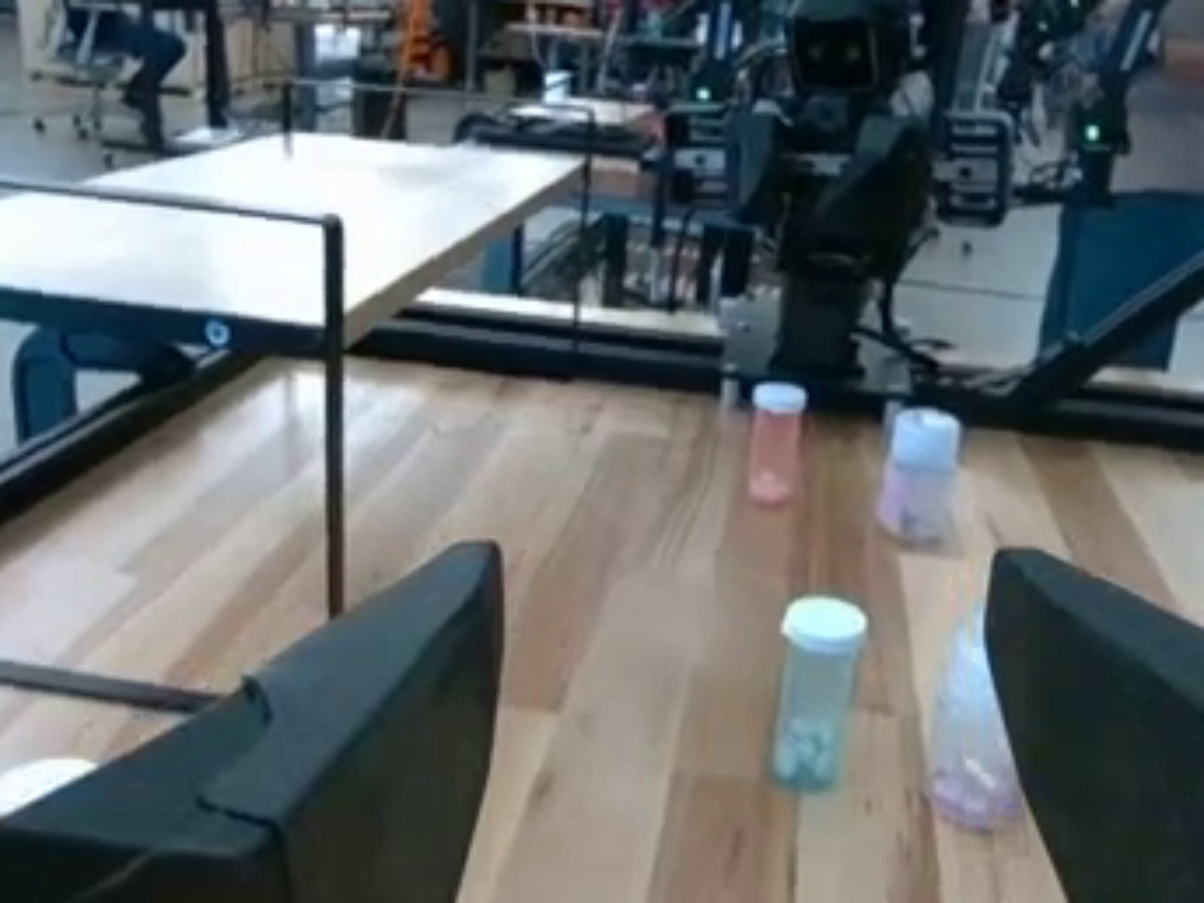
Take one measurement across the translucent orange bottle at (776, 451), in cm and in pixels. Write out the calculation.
Actual size ≈ 6.4 cm
Endpoints: (773, 506), (781, 387)
Apparent size = √((781 − 773)² + (506 − 387)²) = 119 px
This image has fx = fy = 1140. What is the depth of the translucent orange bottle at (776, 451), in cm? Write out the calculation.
Distance = focal length × actual size / apparent size = 1140 × 6.4 / 119 = 61.3 cm
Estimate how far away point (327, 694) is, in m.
0.07
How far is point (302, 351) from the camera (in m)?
0.34
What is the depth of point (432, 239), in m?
0.46
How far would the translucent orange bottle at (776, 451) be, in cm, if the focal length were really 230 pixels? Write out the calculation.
Distance = focal length × actual size / apparent size = 230 × 6.4 / 119 = 12.4 cm
